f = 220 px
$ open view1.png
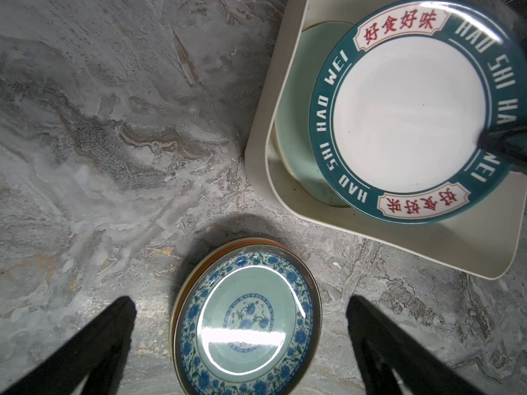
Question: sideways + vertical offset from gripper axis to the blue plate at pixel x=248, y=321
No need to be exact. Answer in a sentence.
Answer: The move is 1 centimetre to the right and 12 centimetres down.

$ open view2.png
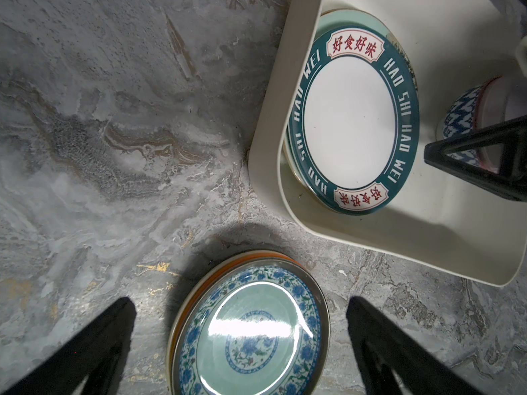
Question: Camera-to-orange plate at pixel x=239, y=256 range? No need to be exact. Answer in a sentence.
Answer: That's 20 centimetres.

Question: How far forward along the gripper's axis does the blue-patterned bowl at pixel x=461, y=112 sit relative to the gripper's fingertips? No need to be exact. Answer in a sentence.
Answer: It's 22 centimetres.

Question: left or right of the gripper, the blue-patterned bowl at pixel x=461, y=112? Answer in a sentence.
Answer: I'm going with right.

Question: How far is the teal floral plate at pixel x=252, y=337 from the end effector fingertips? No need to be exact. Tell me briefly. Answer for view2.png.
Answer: Around 13 centimetres to the teal floral plate at pixel x=252, y=337.

